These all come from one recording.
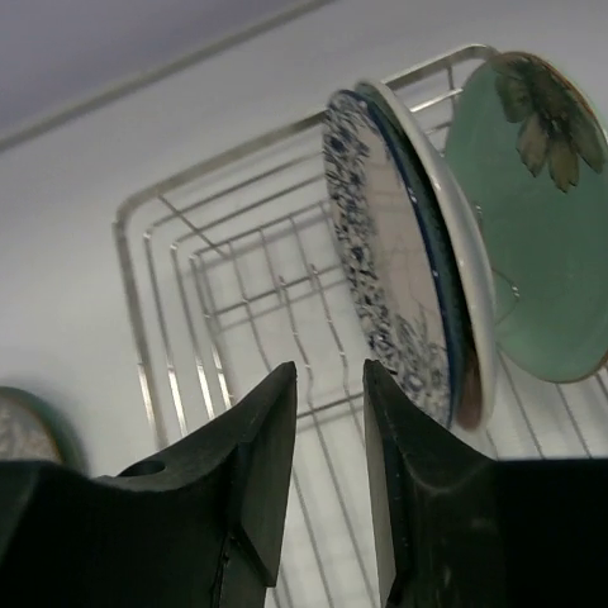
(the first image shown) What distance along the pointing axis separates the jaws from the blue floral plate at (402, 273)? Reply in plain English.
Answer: The approach depth from the fingertips to the blue floral plate at (402, 273) is about 6 inches.
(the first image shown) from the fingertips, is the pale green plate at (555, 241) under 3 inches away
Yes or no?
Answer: no
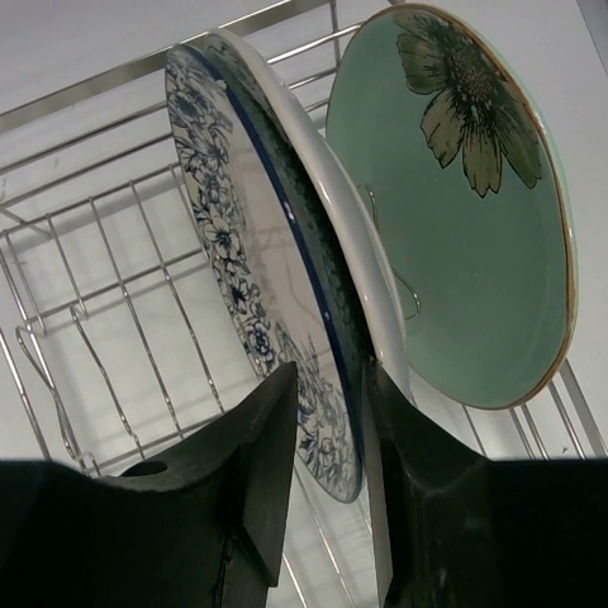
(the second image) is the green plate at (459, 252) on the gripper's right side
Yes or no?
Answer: yes
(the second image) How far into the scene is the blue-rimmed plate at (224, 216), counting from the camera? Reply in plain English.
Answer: The blue-rimmed plate at (224, 216) lies at roughly 12 inches from the camera.
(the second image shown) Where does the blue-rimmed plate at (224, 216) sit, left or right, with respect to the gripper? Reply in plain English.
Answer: Aligning the TCP with the blue-rimmed plate at (224, 216) requires a shift to the left.
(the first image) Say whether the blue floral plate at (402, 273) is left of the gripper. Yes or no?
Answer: no
